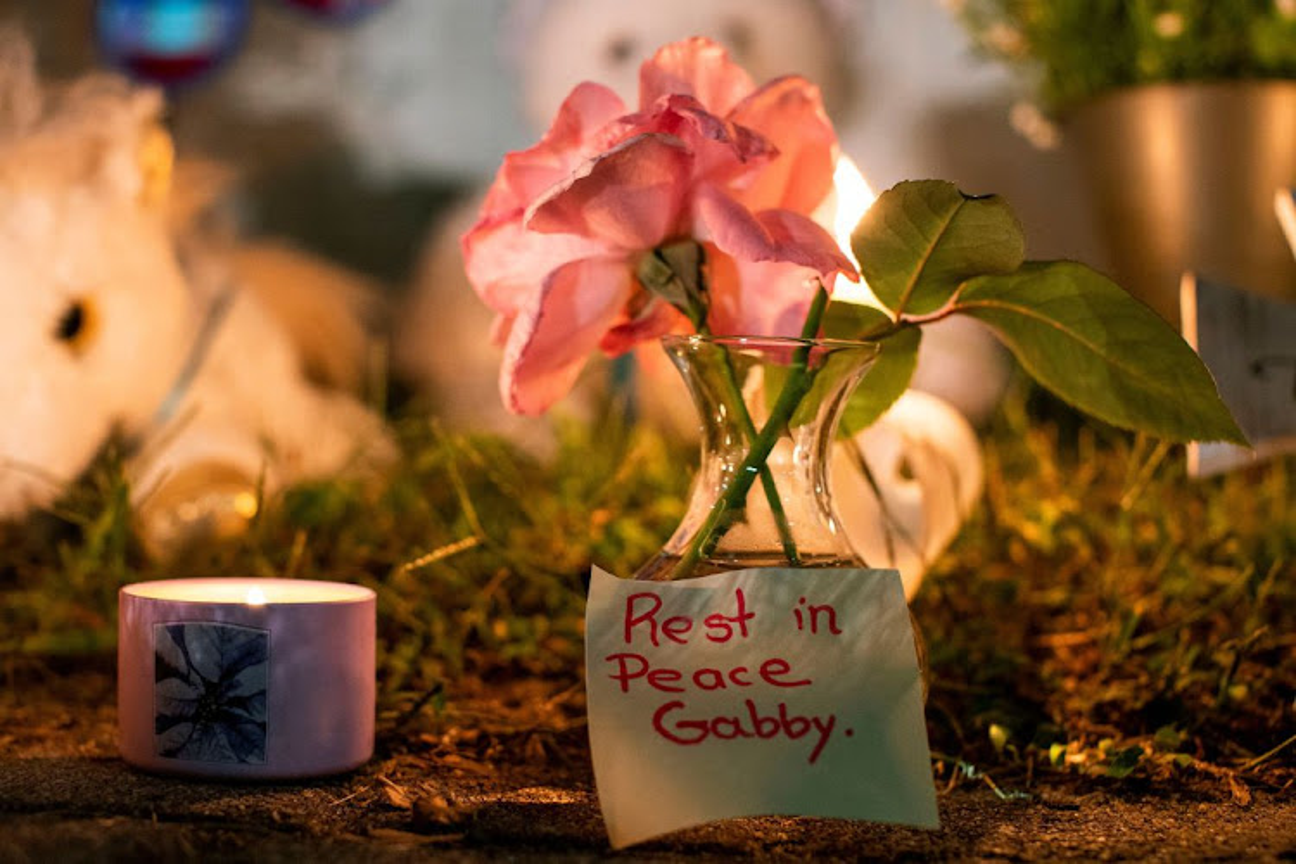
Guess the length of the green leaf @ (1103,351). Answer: The real-world length of the green leaf @ (1103,351) comes to approximately 9.2 cm.
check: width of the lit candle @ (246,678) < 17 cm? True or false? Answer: True
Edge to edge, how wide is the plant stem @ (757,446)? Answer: The span of the plant stem @ (757,446) from edge to edge is 0.5 cm.
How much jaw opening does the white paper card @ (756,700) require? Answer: For the white paper card @ (756,700), the width is 9.3 cm.
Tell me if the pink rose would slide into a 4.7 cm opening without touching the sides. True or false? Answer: False
